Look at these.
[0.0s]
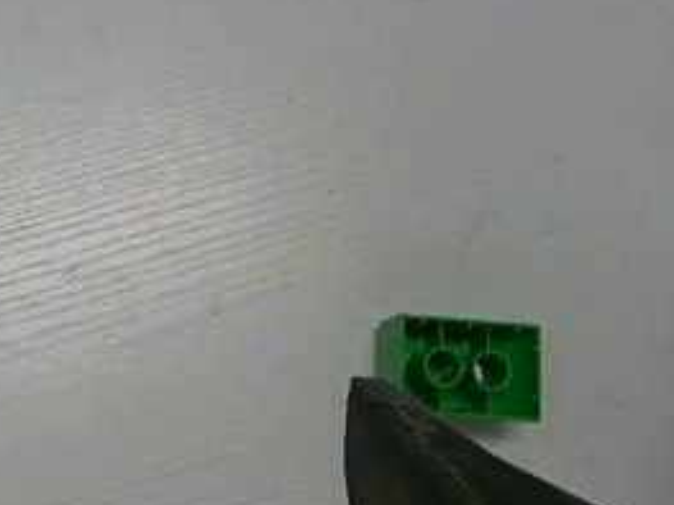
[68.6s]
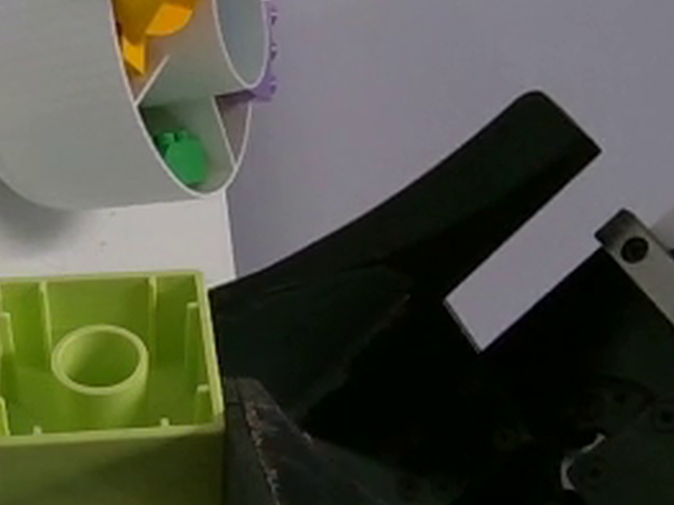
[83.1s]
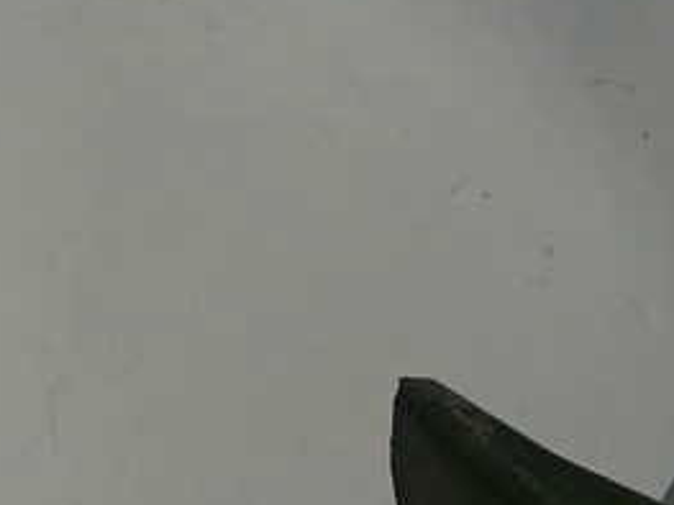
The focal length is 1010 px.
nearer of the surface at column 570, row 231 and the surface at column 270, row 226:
surface at column 270, row 226
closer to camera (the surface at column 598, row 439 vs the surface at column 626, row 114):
surface at column 598, row 439
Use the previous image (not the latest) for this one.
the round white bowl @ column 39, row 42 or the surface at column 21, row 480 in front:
surface at column 21, row 480
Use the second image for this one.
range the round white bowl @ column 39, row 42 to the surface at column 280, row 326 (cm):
19.9
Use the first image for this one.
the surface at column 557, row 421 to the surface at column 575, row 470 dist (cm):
1.7
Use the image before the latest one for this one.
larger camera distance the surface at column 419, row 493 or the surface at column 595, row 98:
surface at column 595, row 98
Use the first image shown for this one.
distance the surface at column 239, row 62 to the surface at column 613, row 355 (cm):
16.6
